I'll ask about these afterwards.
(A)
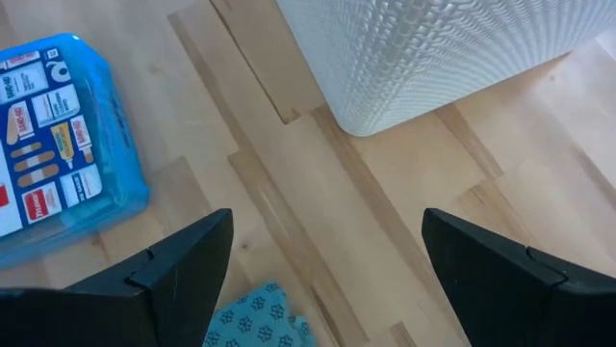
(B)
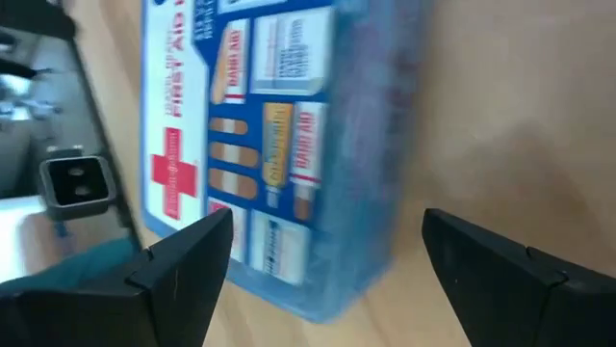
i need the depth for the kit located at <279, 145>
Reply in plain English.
Depth: 11.0 centimetres.

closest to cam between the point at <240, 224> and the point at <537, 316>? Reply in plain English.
The point at <537, 316>.

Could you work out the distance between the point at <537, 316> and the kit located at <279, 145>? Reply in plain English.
8.3 centimetres or so.

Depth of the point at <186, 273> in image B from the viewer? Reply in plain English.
7.2 centimetres.

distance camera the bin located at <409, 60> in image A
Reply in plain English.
Estimated at 13.2 centimetres.

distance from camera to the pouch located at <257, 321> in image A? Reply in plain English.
It's 21.5 centimetres away.

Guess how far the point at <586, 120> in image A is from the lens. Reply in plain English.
I'd estimate 27.2 centimetres.

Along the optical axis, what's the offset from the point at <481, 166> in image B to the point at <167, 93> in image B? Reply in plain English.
The gap is 4.4 centimetres.

